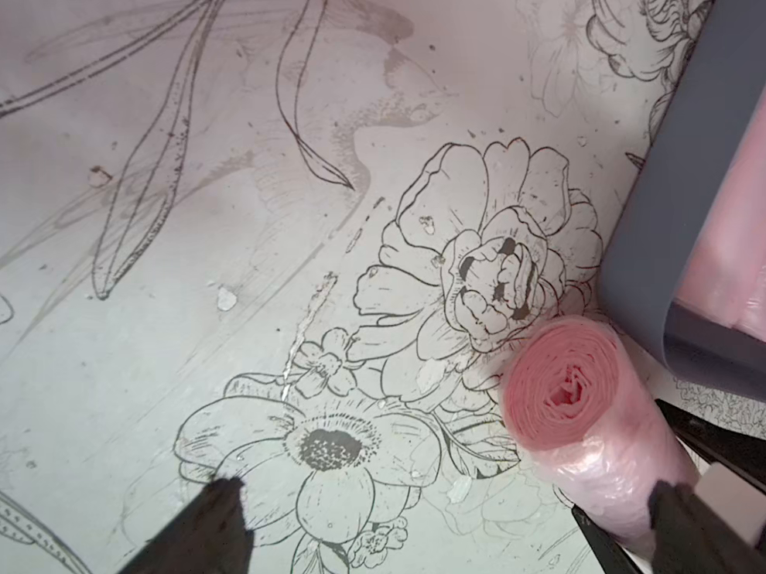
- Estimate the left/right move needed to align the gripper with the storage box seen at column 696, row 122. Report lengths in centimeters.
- Right 9.6 cm
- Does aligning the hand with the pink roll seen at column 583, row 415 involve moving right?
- Yep
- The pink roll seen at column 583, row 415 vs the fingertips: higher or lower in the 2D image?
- Higher
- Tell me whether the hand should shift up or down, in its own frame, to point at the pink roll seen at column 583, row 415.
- Down
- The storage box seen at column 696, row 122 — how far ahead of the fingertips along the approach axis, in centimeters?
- 13.8 cm
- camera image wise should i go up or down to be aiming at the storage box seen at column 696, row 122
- Up
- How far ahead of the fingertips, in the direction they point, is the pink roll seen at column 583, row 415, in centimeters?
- 7.0 cm
